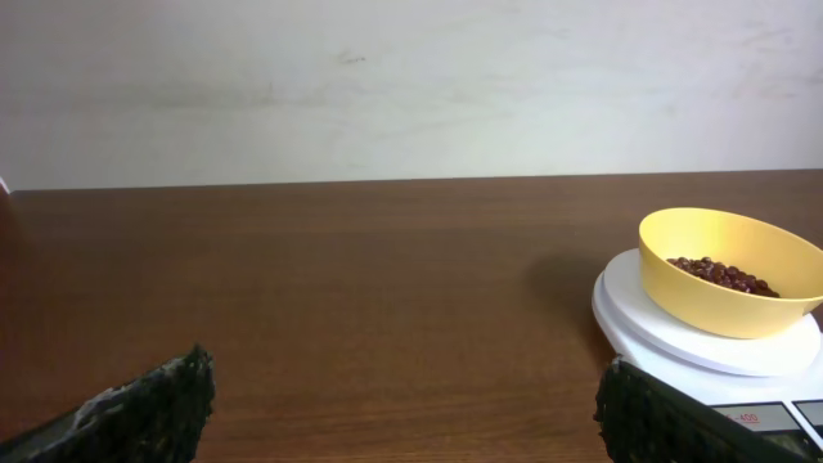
(1) How far does the pale-yellow bowl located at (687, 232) sit from the gripper fingertips?
Solution: 0.348 metres.
(2) Is the scale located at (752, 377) right of the gripper or left of it?
Solution: Right.
(3) What is the forward (approach-axis) distance from the jaw tips to the scale?
Solution: 0.132 metres.
